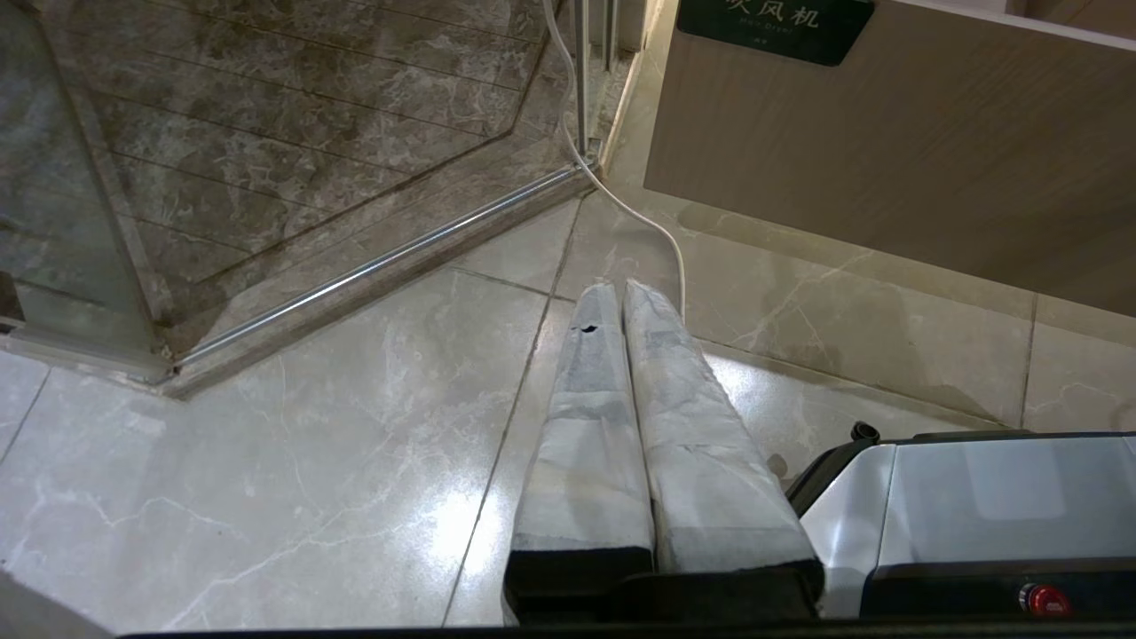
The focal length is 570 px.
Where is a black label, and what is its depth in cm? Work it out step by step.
Pixel: (806, 29)
Opposite edges: (687, 33), (859, 33)
Size in pixels = 859 - 687 = 172 px
Physical size ≈ 9.3 cm
Depth = focal length × physical size / size in pixels = 570 × 9.3 / 172 = 30.8 cm
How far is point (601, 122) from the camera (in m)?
0.74
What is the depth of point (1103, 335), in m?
0.70
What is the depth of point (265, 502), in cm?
66.0
